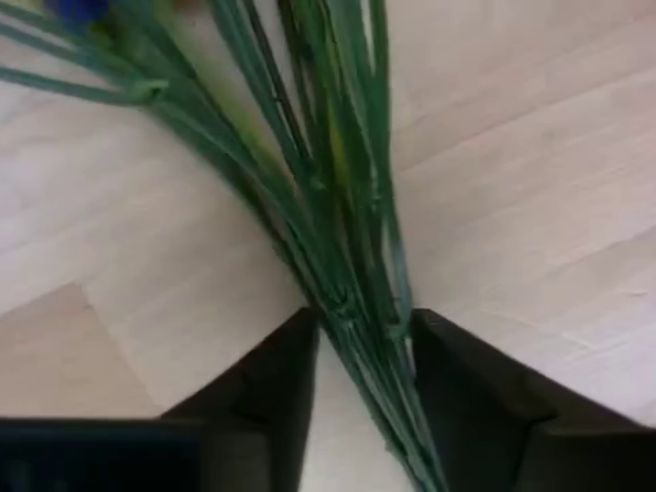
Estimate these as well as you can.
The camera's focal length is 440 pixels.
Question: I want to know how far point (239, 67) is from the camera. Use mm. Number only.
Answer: 88

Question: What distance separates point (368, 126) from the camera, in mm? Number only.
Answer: 92

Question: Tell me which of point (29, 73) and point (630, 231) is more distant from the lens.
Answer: point (630, 231)

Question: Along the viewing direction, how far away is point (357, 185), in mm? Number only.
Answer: 96

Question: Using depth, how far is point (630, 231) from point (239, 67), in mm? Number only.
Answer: 96

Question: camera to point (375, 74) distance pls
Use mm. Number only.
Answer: 90

